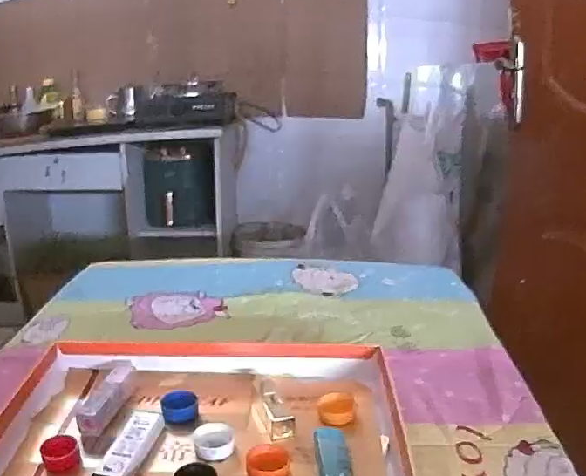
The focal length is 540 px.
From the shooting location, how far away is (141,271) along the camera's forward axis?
733mm

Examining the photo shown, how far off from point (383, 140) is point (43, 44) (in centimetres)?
153.3

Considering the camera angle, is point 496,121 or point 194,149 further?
point 194,149

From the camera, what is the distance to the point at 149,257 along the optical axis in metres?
1.934

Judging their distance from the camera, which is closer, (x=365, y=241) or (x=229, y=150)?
(x=365, y=241)

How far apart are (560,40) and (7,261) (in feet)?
6.573

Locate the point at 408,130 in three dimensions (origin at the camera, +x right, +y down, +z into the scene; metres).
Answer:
(0.383, -0.367, 1.752)

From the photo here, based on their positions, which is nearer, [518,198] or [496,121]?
[518,198]

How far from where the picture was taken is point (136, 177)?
1.851 m

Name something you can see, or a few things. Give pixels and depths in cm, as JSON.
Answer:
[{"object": "shallow tray", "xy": [391, 415], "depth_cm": 38.5}]

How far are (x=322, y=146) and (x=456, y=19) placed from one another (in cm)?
80.8

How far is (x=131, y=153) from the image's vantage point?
1791 millimetres

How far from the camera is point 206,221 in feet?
6.292

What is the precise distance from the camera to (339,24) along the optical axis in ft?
6.894

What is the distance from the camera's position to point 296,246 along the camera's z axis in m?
1.994

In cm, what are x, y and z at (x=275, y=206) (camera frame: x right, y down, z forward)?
(-7.3, -13.3, 224.0)

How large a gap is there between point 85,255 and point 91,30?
3.258 ft

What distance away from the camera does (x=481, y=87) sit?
6.800ft
